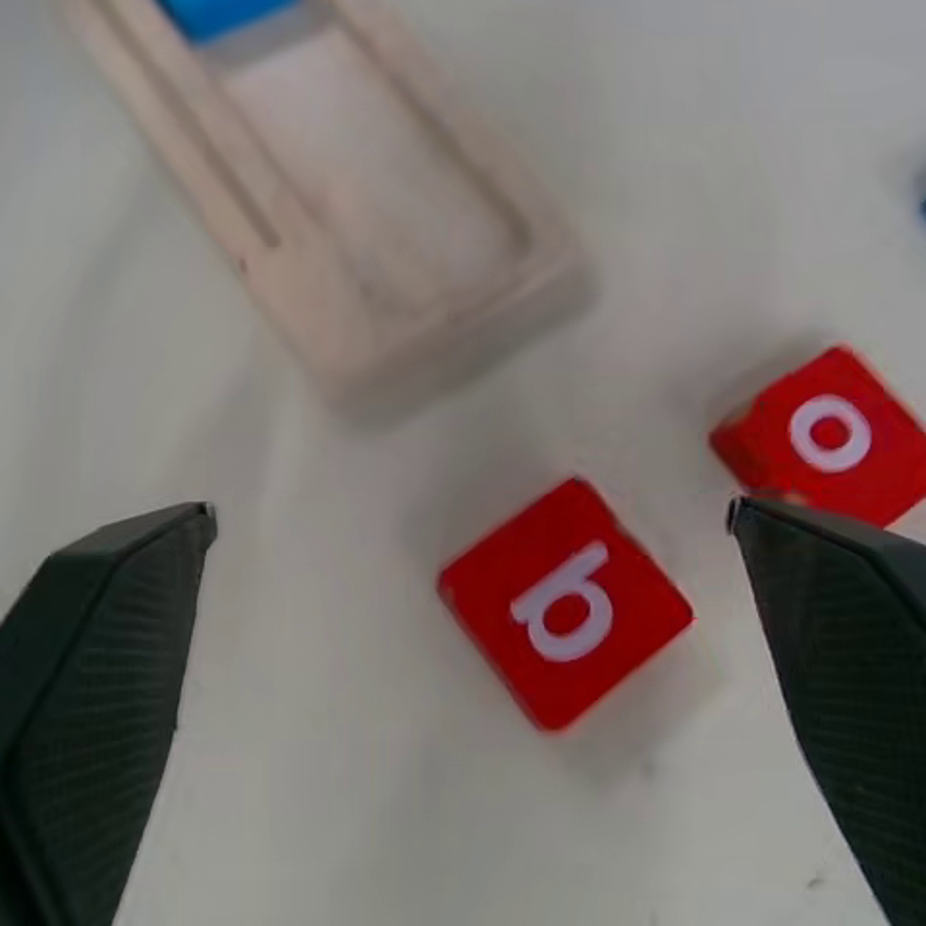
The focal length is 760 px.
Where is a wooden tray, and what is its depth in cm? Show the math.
Pixel: (381, 222)
Endpoints: (205, 219), (433, 67)
Size in pixels = √((433 - 205)² + (219 - 67)²) = 274 px
True size ≈ 6.5 cm
Distance from the camera = focal length × true size / size in pixels = 760 × 6.5 / 274 = 18.0 cm
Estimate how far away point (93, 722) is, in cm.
6.7
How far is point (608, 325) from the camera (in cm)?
16.3
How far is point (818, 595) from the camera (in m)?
0.083
